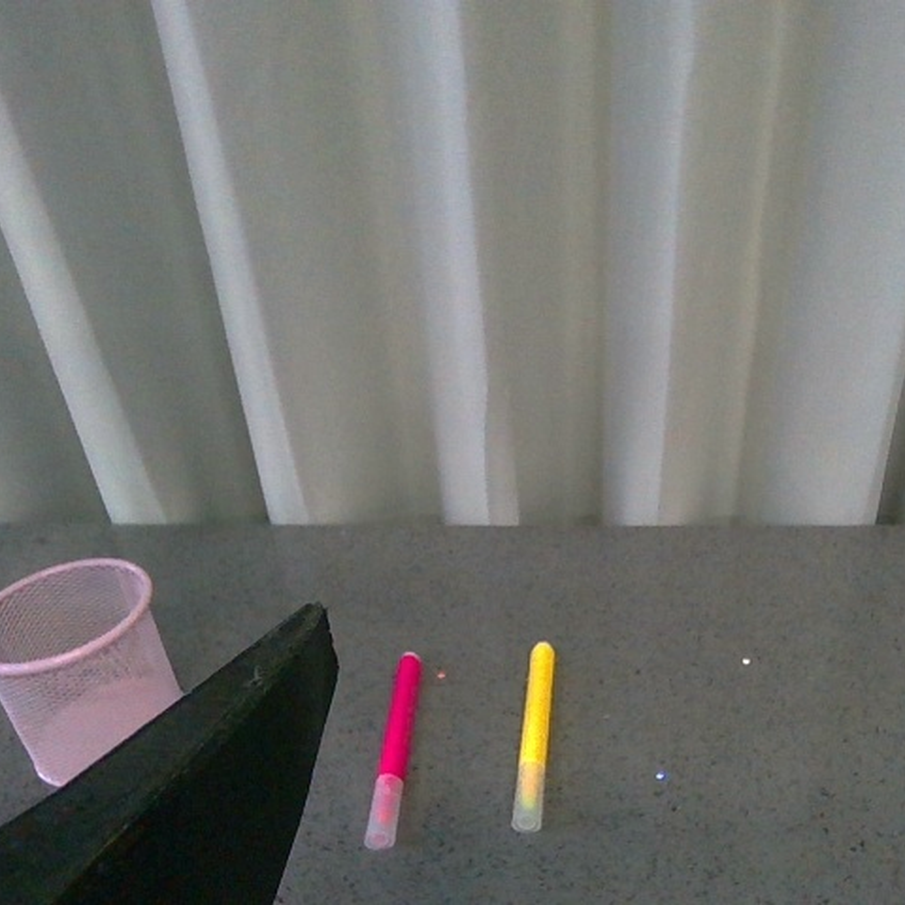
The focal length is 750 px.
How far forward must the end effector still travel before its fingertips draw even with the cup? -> Roughly 23.0cm ahead of the tips.
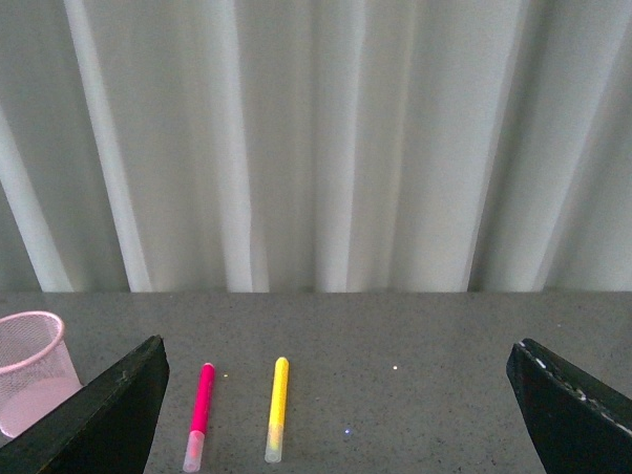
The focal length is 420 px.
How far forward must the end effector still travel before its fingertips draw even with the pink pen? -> Roughly 21.7cm ahead of the tips.
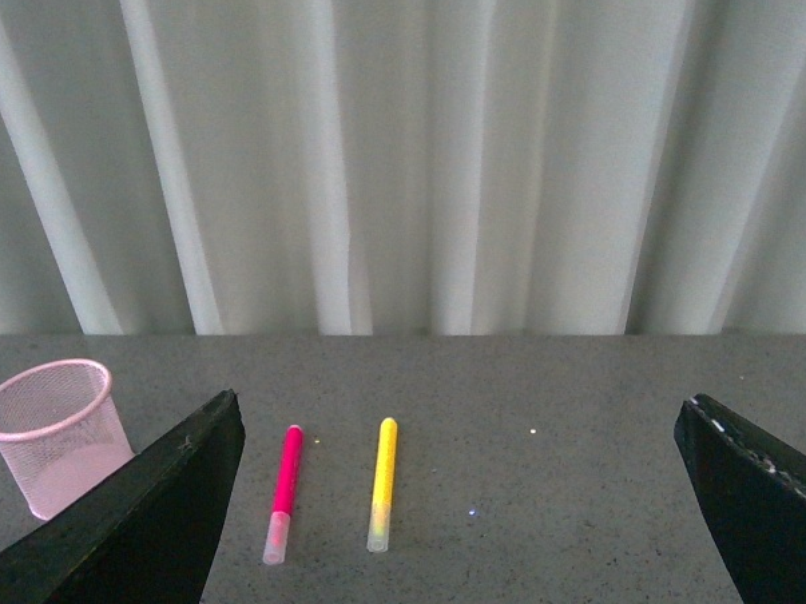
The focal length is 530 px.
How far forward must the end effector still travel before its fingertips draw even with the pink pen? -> Roughly 21.4cm ahead of the tips.
